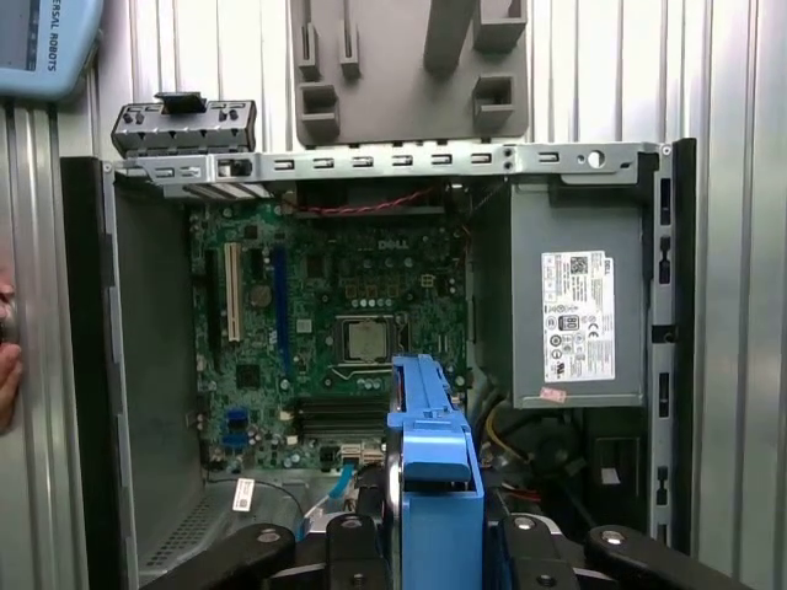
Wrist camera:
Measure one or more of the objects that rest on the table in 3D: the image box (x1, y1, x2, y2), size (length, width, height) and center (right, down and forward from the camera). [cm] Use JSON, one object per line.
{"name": "black plastic bracket", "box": [299, 82, 341, 141], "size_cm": [3.7, 2.9, 4.3], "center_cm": [-6.1, -15.6, 42.0]}
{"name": "black plastic bracket", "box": [472, 75, 514, 133], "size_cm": [3.4, 2.9, 4.4], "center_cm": [8.4, -16.2, 41.7]}
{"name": "black plastic bracket", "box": [296, 22, 321, 81], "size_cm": [4.1, 1.8, 3.0], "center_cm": [-7.3, -20.9, 42.5]}

